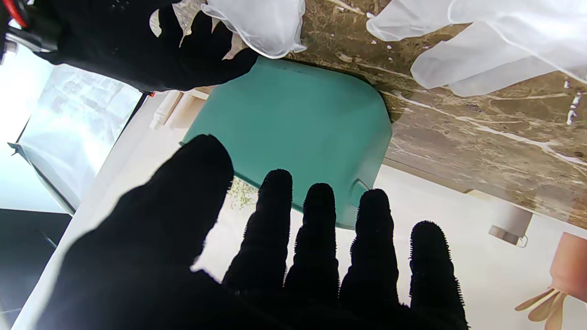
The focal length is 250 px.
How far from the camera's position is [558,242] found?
44.0 cm

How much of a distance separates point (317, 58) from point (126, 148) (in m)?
1.055

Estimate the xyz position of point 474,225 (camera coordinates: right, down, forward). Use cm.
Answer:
(36.3, 12.1, 50.0)

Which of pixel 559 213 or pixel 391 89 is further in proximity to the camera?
pixel 559 213

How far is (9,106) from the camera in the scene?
2.138 meters

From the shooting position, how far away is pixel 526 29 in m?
0.123

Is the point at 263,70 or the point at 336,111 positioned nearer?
the point at 336,111

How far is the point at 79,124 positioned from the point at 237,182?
1993 millimetres

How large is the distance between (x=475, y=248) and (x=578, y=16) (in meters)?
0.503

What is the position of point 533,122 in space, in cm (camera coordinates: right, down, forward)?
(19.6, -3.5, 20.2)

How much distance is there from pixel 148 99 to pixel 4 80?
2.155m

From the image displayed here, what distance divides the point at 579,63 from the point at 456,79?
65mm

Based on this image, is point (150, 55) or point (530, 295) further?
point (530, 295)

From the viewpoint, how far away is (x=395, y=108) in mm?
296

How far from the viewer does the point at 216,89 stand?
332mm

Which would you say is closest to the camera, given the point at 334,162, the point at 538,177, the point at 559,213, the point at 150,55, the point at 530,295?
the point at 150,55

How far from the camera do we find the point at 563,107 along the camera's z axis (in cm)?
17.1

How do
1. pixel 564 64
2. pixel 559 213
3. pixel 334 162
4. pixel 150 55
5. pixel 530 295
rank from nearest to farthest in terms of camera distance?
pixel 564 64
pixel 150 55
pixel 334 162
pixel 559 213
pixel 530 295

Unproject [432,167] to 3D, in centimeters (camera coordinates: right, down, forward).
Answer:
(24.1, 0.4, 43.8)

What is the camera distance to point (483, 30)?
0.461ft

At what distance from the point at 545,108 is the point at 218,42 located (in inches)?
11.07

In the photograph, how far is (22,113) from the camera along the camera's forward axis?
2223 millimetres

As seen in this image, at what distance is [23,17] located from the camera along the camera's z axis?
6.32 inches
